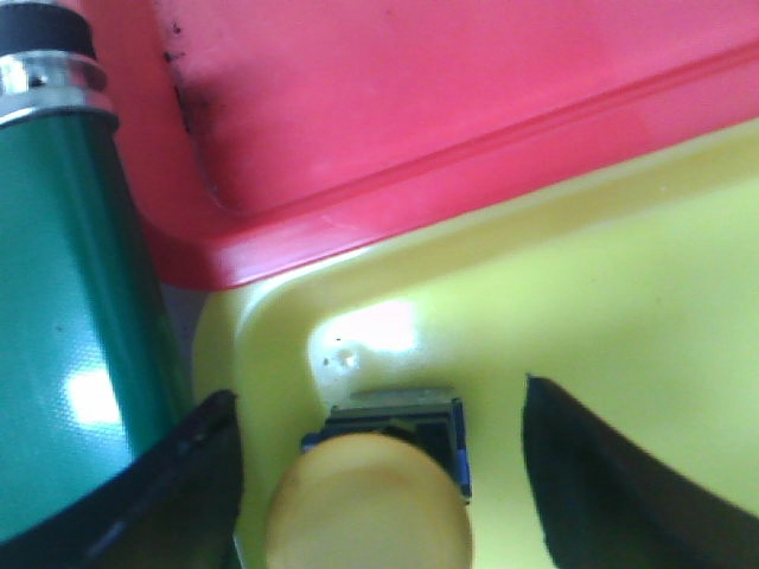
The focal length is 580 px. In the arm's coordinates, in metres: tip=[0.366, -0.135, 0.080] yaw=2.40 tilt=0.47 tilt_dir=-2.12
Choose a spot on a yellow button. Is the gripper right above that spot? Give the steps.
Yellow button: at (364, 503)
Going straight down, the gripper lands at: (390, 430)
Offset right in the image ~ -0.003 m
Offset up in the image ~ -0.010 m
Image right, in the arm's axes = (cos(yaw), sin(yaw)) = (cos(2.40), sin(2.40)) = (-0.737, 0.675)
Image up, in the arm's axes = (-sin(yaw), cos(yaw)) = (-0.675, -0.737)
Move = offset right * image right + offset up * image up = -0.003 * (-0.737, 0.675) + (-0.010) * (-0.675, -0.737) = (0.009, 0.005) m
New position = tip + move = (0.366, -0.135) + (0.009, 0.005) = (0.375, -0.130) m
Length of the move = sqrt(0.009**2 + 0.005**2) = 0.010 m
Lined up (within 0.02 m)? 0.010 < 0.02, so yes
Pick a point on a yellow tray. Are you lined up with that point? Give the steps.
Yellow tray: at (610, 283)
Going straight down, the gripper lands at: (390, 430)
Offset right in the image ~ 0.061 m
Offset up in the image ~ 0.033 m
Image right, in the arm's axes = (cos(yaw), sin(yaw)) = (cos(2.40), sin(2.40)) = (-0.737, 0.675)
Image up, in the arm's axes = (-sin(yaw), cos(yaw)) = (-0.675, -0.737)
Move = offset right * image right + offset up * image up = 0.061 * (-0.737, 0.675) + 0.033 * (-0.675, -0.737) = (-0.067, 0.017) m
New position = tip + move = (0.366, -0.135) + (-0.067, 0.017) = (0.299, -0.118) m
Length of the move = sqrt((-0.067)**2 + 0.017**2) = 0.069 m
Lined up (within 0.02 m)? 0.069 >= 0.02, so no
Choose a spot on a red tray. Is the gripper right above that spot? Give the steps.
Red tray: at (349, 123)
Going straight down, the gripper lands at: (390, 430)
Offset right in the image ~ -0.017 m
Offset up in the image ~ 0.085 m
Image right, in the arm's axes = (cos(yaw), sin(yaw)) = (cos(2.40), sin(2.40)) = (-0.737, 0.675)
Image up, in the arm's axes = (-sin(yaw), cos(yaw)) = (-0.675, -0.737)
Move = offset right * image right + offset up * image up = -0.017 * (-0.737, 0.675) + 0.085 * (-0.675, -0.737) = (-0.045, -0.074) m
New position = tip + move = (0.366, -0.135) + (-0.045, -0.074) = (0.321, -0.209) m
Length of the move = sqrt((-0.045)**2 + (-0.074)**2) = 0.087 m
Lined up (within 0.02 m)? 0.087 >= 0.02, so no
